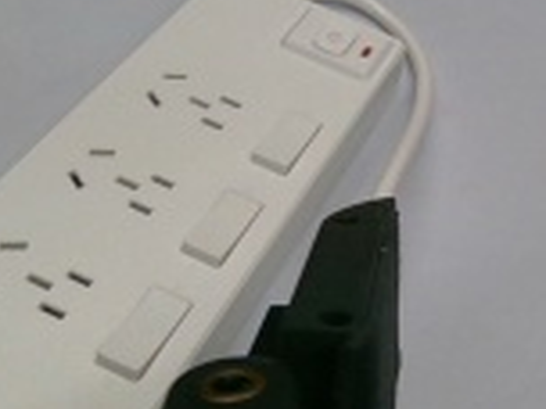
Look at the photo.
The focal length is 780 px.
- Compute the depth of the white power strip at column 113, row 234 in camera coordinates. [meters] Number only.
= 0.261
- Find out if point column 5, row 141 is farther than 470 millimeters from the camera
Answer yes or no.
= No
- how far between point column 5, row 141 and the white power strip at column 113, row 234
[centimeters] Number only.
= 8.0
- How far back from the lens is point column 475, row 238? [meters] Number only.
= 0.291
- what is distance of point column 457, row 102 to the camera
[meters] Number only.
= 0.337
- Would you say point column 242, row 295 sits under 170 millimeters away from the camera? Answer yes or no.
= No
